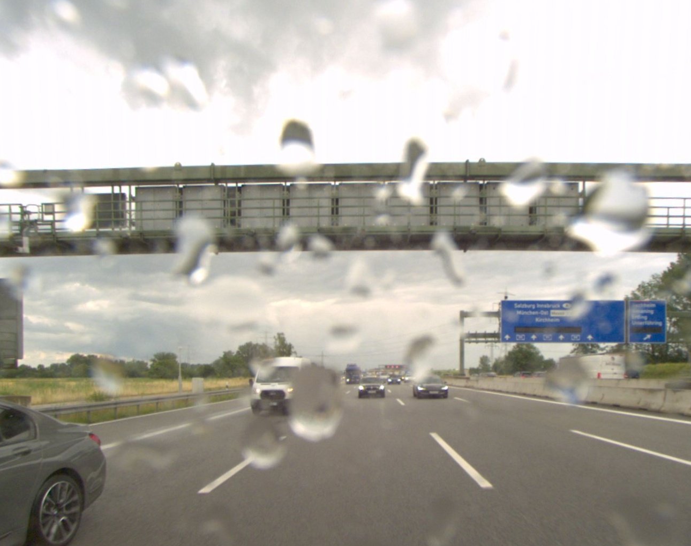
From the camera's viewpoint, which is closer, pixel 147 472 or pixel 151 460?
pixel 147 472

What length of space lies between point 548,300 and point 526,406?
46395 millimetres

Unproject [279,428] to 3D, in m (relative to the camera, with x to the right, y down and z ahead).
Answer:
(-2.04, 4.87, 14.70)

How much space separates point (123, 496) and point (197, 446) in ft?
16.4

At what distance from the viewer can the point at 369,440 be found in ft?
37.9

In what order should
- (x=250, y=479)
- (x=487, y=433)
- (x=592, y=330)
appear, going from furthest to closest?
(x=592, y=330), (x=487, y=433), (x=250, y=479)

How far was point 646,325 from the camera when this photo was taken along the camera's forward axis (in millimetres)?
62633

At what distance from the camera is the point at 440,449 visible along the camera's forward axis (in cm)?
987

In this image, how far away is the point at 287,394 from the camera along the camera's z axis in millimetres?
18588

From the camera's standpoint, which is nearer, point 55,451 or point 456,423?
point 55,451

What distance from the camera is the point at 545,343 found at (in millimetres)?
62938

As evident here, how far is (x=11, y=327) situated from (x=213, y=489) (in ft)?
51.9

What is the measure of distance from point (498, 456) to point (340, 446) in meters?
3.67

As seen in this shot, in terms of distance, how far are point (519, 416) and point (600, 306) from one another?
2141 inches

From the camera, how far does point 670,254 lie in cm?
1717

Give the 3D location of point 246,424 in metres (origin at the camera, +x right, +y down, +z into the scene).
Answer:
(-3.45, 5.27, 16.48)

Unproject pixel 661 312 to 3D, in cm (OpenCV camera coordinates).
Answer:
(4162, 518, 6289)

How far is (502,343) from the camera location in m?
63.3

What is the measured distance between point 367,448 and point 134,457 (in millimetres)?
4931

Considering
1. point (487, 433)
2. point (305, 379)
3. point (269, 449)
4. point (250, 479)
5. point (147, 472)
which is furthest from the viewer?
point (305, 379)

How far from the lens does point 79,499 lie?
14.7ft

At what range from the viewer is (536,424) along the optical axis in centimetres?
1431

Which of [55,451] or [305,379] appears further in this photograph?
[305,379]
